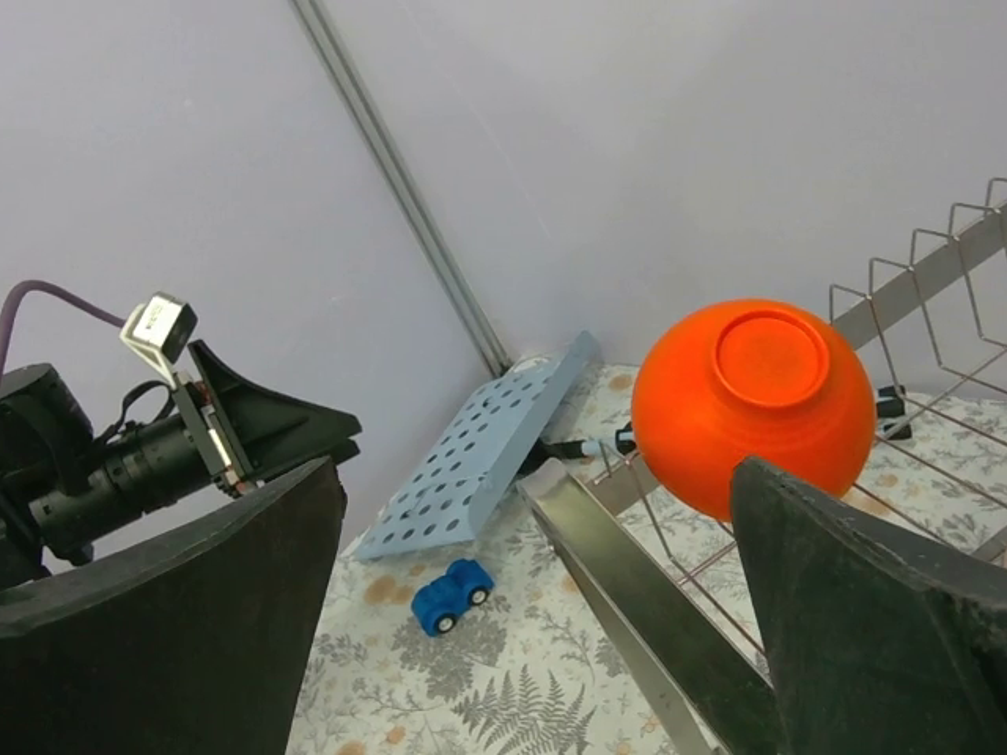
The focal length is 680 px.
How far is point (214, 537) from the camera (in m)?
0.10
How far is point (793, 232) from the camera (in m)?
0.74
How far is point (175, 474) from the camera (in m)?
0.45
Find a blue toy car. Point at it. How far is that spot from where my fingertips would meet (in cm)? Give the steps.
Where the fingertips would meet: at (534, 469), depth ≈ 14.9 cm
Blue toy car: at (460, 590), depth ≈ 78.0 cm
Forward = object depth - fingertip depth = 78.0 - 14.9 = 63.1 cm
Right of the fingertips ≈ -8.9 cm
Down from the fingertips ≈ 21.7 cm
Distance = √(forward² + right² + down²) = √(63.1² + (-8.9)² + 21.7²) = 67.3 cm
